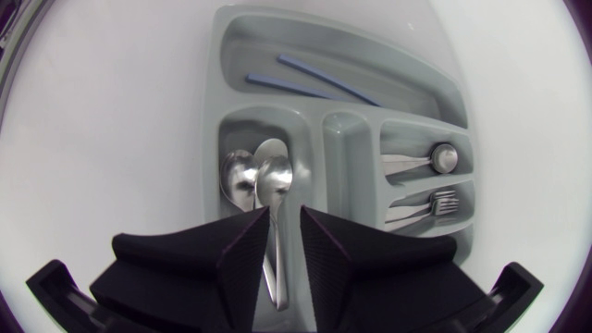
Distance from camera to the fork seen at [450, 201]: does it exceed 0.11 m?
Answer: yes
Distance from camera to the surface at [153, 209]: does it exceed 0.056 m?
Answer: yes
Distance from camera to the spoon seen at [275, 178]: does it exceed 0.2 m?
Answer: no
Distance from camera to the surface at [254, 47]: does it exceed 0.2 m?
Answer: no
Distance from camera to the surface at [200, 205]: does it exceed 0.2 m?
Answer: no
Distance from camera to the surface at [416, 68]: does it exceed 0.3 m?
Answer: no
Kindly provide the distance between the fork seen at [450, 201] and the spoon seen at [275, 178]. Answer in m. Answer in a sentence.
Answer: Measured in 3D, the distance from the fork seen at [450, 201] to the spoon seen at [275, 178] is 0.283 m.
Pick the nearer of the surface at [424, 161] and the surface at [325, 22]. Answer in a sentence.
Answer: Measured from the camera, the closer of the surface at [424, 161] and the surface at [325, 22] is the surface at [325, 22].
